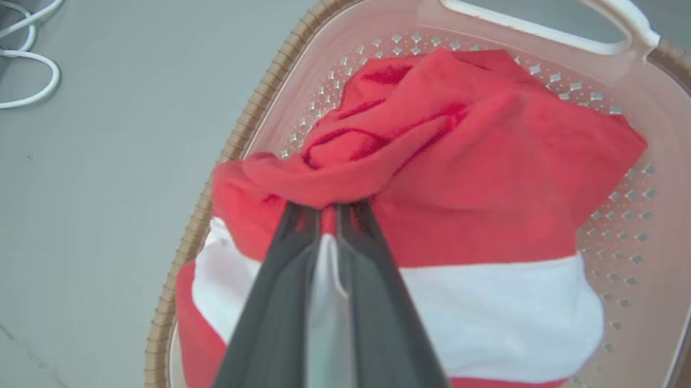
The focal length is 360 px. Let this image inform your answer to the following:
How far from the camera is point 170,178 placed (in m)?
0.376

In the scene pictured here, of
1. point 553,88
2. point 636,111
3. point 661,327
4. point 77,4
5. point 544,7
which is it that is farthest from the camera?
point 77,4

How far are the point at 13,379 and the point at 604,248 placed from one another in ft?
1.911

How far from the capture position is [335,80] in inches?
9.38

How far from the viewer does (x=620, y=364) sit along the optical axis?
185 millimetres

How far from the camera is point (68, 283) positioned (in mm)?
389

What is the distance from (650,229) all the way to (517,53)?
0.398 ft

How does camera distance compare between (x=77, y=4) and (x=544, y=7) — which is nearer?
(x=544, y=7)

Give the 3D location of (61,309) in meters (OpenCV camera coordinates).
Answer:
(-0.309, 0.127, 0.388)

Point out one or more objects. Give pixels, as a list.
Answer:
- red garment [455,150]

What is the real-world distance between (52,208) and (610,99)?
53.2 centimetres

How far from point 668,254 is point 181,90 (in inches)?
16.59

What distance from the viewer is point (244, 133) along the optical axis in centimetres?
19.5

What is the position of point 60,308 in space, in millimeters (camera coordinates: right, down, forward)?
(-310, 126, 388)

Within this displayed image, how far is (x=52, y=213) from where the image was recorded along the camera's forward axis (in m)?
0.399

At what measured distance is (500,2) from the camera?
0.327m

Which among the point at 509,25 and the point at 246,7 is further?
the point at 246,7

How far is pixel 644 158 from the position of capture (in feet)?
0.667
